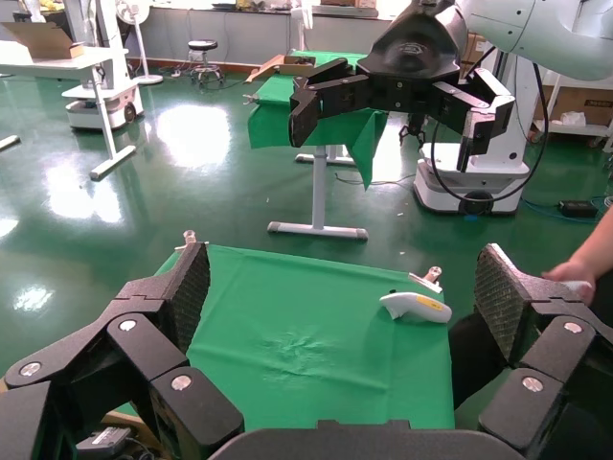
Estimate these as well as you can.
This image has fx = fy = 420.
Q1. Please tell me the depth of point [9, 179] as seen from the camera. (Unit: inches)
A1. That's 105.2 in.

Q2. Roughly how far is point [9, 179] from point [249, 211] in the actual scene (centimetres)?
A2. It comes to 157.8 cm.

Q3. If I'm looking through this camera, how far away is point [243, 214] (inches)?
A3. Close to 96.1 in.

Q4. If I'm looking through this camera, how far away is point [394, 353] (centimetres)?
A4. It's 72.3 cm away.

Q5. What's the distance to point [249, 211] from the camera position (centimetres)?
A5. I'd estimate 247.0 cm.

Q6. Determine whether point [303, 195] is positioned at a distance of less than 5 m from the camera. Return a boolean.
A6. true

